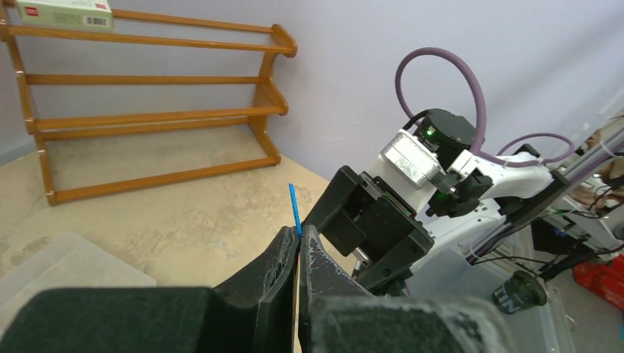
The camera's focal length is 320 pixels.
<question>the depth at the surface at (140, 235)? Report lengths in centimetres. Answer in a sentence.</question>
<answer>Seen from the camera, the surface at (140, 235) lies at a depth of 60.1 cm.</answer>
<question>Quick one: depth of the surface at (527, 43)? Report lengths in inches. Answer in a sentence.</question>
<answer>Relative to the camera, the surface at (527, 43) sits at a depth of 23.7 in.</answer>
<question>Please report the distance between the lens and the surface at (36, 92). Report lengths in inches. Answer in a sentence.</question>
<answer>From where the picture was taken, the surface at (36, 92) is about 22.5 in away.</answer>
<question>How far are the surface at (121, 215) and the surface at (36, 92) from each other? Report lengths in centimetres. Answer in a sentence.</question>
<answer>The actual distance between the surface at (121, 215) and the surface at (36, 92) is close to 26.7 cm.</answer>
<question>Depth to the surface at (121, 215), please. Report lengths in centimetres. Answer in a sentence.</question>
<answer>The estimated depth of the surface at (121, 215) from the camera is 61.3 cm.</answer>
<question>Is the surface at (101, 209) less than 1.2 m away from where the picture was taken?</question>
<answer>Yes</answer>
